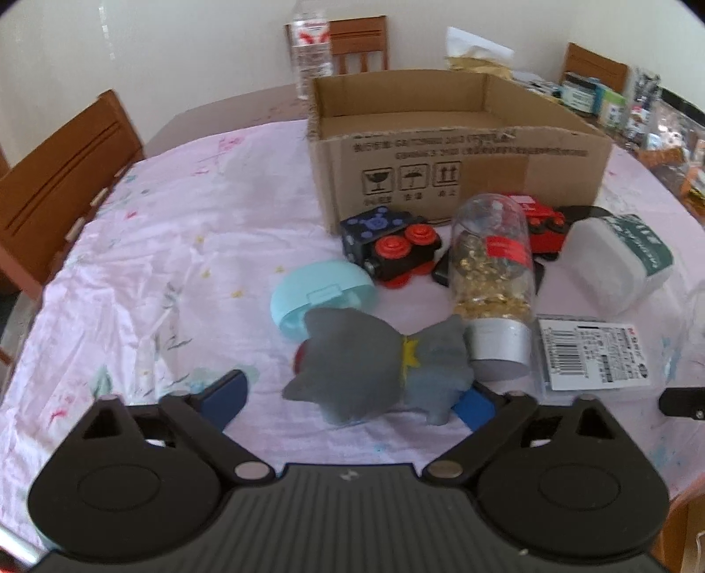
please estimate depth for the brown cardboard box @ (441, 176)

8.0 inches

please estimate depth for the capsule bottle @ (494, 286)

5.5 inches

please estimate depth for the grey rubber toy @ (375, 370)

4.9 inches

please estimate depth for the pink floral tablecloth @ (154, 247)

9.7 inches

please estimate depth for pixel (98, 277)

9.1 inches

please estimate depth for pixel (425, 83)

14.1 inches

